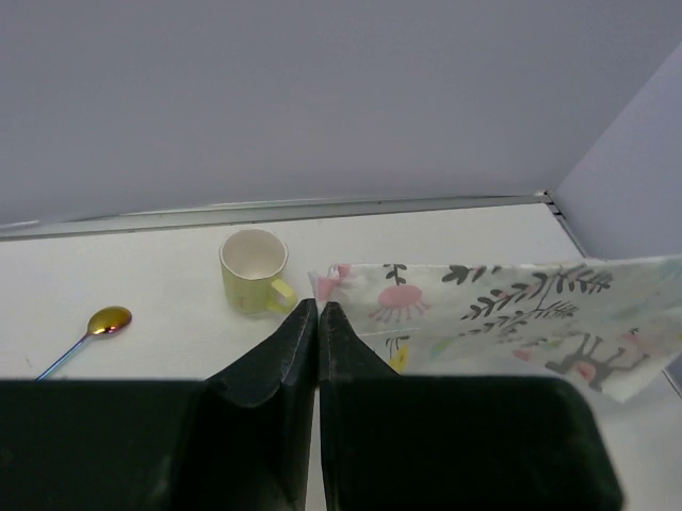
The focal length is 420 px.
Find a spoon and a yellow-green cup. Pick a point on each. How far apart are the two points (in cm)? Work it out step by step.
Spoon: pixel (108, 319), depth ≈ 53.6 cm
Yellow-green cup: pixel (254, 256), depth ≈ 54.2 cm
Difference in the image plane ≈ 20.7 cm
Depth difference = 54.2 − 53.6 = 0.6 cm
Straight-line distance = √(difference in the image plane² + depth difference²) = √(20.7² + 0.6²) = 20.7 cm
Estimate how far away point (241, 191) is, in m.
0.68
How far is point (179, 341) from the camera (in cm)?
54.9
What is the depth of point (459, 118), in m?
0.67
